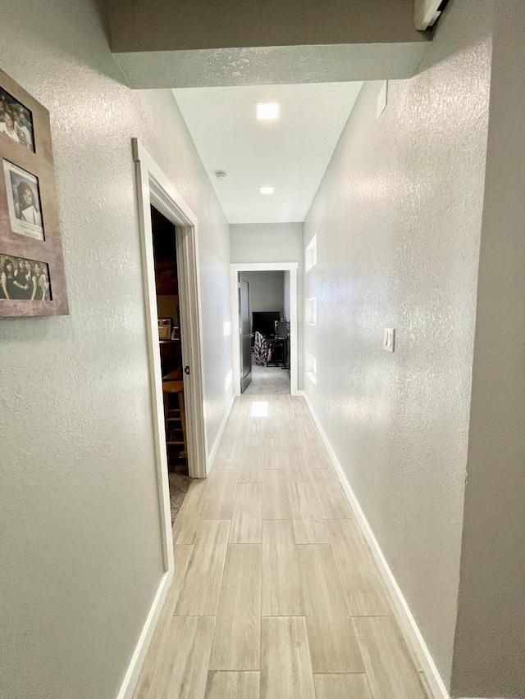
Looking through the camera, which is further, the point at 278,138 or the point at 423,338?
the point at 278,138

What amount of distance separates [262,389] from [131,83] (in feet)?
14.3

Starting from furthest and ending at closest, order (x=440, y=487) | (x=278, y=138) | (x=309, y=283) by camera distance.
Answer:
(x=309, y=283), (x=278, y=138), (x=440, y=487)

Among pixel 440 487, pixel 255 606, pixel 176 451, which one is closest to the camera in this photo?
pixel 440 487

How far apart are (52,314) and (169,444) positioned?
2.27m

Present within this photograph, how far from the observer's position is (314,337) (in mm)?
3602

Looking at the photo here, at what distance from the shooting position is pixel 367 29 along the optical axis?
0.98 metres

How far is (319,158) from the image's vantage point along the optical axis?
253 centimetres

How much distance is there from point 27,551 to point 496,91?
62.8 inches

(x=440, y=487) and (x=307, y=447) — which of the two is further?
(x=307, y=447)

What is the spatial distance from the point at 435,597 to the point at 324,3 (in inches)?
83.2

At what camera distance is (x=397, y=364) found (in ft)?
4.31

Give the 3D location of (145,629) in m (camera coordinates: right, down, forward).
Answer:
(-0.48, 1.15, 1.18)

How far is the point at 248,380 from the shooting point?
17.3 ft

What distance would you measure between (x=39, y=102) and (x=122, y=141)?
47 cm

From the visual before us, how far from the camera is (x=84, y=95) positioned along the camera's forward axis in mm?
861

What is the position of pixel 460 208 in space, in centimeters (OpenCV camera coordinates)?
(60, -43, 87)

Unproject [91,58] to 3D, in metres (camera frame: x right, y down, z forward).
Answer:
(-0.53, -0.91, 0.90)

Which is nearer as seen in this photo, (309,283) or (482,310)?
(482,310)

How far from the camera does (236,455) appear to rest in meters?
2.79

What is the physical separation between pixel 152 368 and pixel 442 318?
1.19 m

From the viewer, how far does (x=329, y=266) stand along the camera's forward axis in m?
2.67

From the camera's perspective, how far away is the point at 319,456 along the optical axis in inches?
107
